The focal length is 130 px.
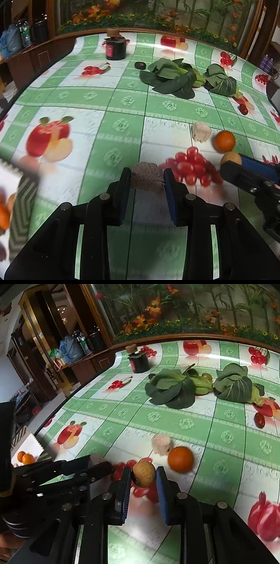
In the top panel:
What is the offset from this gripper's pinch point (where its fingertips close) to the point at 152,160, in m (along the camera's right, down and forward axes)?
(0.008, -0.012, 0.023)

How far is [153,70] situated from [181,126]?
158 millimetres

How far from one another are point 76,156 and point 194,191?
0.14 m

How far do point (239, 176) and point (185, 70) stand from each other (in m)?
0.24

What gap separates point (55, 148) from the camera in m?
0.15

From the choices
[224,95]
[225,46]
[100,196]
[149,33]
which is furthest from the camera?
[225,46]

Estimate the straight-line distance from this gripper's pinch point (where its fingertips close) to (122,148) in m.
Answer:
0.05

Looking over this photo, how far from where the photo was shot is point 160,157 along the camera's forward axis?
156 millimetres

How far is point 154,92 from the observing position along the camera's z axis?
0.751 ft

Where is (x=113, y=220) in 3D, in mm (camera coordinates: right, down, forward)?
(-16, 47, 66)

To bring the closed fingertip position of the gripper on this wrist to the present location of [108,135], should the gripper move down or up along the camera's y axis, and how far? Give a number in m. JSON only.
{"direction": "up", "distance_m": 0.041}

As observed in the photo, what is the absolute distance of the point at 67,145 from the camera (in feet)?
0.51

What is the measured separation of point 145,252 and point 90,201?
0.08 metres

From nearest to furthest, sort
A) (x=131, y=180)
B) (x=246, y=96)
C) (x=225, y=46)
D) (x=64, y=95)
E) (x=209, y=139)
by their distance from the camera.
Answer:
1. (x=131, y=180)
2. (x=209, y=139)
3. (x=64, y=95)
4. (x=246, y=96)
5. (x=225, y=46)

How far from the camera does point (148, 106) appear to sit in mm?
205

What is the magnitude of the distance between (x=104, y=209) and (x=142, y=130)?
123 mm

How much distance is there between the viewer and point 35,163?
0.14 meters

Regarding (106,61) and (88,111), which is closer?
(88,111)

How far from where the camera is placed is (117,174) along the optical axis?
140mm

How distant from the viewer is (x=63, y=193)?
0.12m

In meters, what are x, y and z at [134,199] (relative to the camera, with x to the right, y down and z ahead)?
(-0.006, 0.060, 0.127)

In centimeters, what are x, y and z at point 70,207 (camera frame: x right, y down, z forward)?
(-4.2, 4.0, 6.4)

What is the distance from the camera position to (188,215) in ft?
0.21

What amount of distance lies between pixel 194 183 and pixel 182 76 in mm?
195

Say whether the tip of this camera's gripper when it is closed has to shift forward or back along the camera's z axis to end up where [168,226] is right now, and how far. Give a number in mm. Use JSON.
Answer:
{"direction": "back", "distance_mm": 19}

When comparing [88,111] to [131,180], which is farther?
[88,111]

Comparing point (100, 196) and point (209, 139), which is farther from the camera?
point (209, 139)
